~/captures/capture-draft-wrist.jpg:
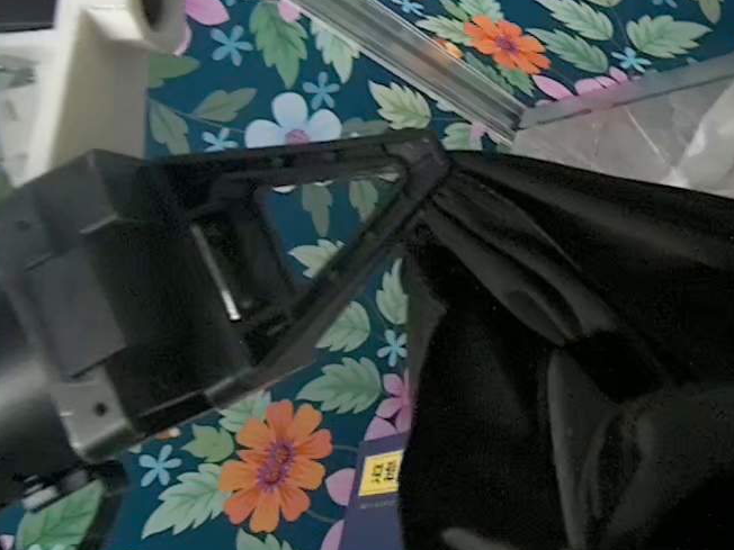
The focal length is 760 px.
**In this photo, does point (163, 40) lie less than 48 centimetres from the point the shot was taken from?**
yep

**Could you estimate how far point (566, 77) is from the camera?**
69.8 centimetres

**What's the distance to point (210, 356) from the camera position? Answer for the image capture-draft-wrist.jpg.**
23.3 centimetres

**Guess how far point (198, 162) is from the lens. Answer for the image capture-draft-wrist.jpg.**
23.8 centimetres

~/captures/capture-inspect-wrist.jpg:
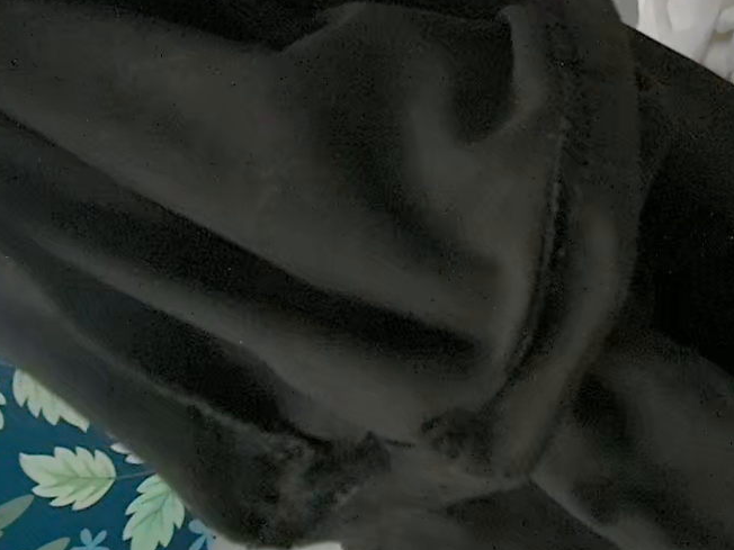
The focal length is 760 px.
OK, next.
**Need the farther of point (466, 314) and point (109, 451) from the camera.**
point (109, 451)

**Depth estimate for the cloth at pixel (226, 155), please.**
16.1 centimetres

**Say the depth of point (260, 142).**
15.8 centimetres

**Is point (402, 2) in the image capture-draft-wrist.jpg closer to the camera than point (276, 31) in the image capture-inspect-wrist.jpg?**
nope

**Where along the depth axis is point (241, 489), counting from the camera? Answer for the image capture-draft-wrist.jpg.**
75.1 centimetres

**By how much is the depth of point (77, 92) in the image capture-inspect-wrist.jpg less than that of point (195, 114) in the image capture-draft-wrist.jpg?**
56.4 centimetres

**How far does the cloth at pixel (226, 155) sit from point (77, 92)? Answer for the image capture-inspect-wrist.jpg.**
3.2 centimetres

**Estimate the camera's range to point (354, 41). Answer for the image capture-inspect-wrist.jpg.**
15.8 centimetres

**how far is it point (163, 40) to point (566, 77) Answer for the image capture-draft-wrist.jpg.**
51.0 centimetres

